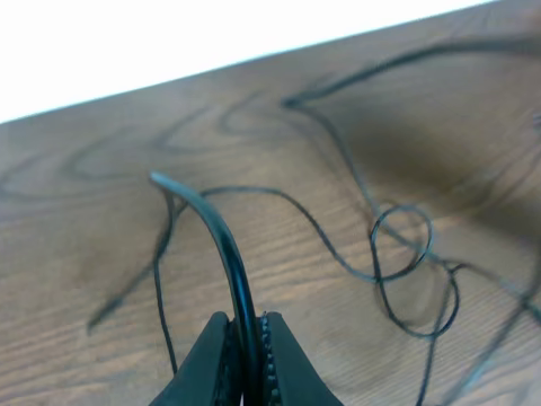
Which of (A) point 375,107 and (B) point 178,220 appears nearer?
(B) point 178,220

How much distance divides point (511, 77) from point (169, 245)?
617mm

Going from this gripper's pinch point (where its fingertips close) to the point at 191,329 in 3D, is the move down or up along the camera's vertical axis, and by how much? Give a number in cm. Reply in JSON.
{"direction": "down", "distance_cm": 9.9}

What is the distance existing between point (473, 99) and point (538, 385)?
0.405 meters

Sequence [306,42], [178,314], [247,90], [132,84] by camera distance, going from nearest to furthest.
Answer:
[178,314] → [132,84] → [247,90] → [306,42]

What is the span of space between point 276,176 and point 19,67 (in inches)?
12.91

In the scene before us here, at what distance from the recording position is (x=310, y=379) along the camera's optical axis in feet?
0.201

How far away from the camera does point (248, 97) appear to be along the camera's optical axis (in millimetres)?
527

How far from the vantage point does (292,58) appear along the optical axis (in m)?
0.575

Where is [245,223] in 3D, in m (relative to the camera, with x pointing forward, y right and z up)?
(0.440, -0.031, -0.025)

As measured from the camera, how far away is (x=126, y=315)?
37.3 cm

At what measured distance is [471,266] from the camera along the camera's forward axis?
0.463 m

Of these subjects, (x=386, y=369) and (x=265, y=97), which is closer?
(x=386, y=369)

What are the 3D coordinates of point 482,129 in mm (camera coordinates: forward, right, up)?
(569, 319, 111)

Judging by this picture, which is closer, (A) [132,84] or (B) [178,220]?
(B) [178,220]

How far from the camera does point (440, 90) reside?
1.941 ft

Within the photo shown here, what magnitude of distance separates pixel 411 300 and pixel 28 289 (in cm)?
42.3

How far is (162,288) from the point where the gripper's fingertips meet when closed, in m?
0.322

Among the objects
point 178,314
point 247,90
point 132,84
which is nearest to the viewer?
point 178,314

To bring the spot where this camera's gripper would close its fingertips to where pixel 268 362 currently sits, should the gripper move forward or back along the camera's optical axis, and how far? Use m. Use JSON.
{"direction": "back", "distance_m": 0.024}

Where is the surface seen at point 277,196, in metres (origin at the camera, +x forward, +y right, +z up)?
(0.463, 0.008, 0.008)

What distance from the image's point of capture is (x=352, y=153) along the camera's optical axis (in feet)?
1.677

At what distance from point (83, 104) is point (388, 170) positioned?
1.387ft

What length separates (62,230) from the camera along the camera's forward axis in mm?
401

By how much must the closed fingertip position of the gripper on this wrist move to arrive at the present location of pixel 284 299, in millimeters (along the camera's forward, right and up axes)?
(313, 22, -73)

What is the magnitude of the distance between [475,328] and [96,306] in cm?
42.1

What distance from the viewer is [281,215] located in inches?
17.79
